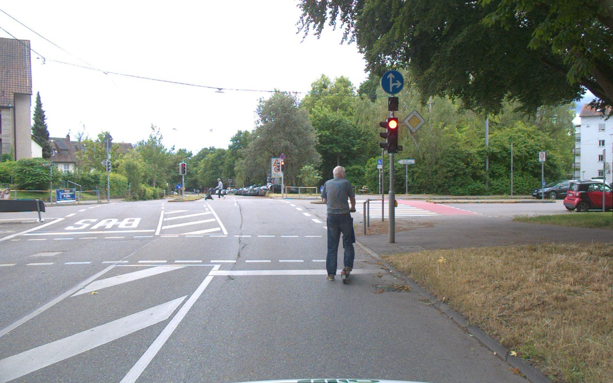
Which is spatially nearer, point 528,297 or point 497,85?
point 528,297

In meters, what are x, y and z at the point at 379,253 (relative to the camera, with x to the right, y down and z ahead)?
(1.52, 1.38, 11.52)

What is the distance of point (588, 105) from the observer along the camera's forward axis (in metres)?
15.0

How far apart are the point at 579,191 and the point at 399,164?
1985 cm

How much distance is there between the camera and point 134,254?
11317mm

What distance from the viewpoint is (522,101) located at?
18848 millimetres

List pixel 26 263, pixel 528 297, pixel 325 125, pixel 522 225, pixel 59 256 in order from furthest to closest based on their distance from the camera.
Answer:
pixel 325 125
pixel 522 225
pixel 59 256
pixel 26 263
pixel 528 297

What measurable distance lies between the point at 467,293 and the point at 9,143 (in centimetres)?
4543

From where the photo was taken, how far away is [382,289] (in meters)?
8.00

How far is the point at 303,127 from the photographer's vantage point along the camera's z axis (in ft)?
177

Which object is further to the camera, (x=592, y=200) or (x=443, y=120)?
(x=443, y=120)

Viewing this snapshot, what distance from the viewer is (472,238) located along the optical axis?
44.8 feet

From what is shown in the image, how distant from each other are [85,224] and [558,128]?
44.2m

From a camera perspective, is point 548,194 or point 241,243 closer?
point 241,243

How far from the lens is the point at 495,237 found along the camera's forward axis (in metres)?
13.5

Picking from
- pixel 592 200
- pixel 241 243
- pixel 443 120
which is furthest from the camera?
pixel 443 120

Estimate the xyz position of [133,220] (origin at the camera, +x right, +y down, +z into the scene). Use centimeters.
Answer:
(-719, 123, 2088)

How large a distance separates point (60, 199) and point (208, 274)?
97.3 ft

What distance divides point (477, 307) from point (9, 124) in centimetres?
4615

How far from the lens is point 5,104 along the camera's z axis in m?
42.7

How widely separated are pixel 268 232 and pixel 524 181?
34317 millimetres

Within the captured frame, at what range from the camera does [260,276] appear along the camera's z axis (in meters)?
8.83

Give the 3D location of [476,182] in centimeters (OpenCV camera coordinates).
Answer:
(1419, -53, 4445)
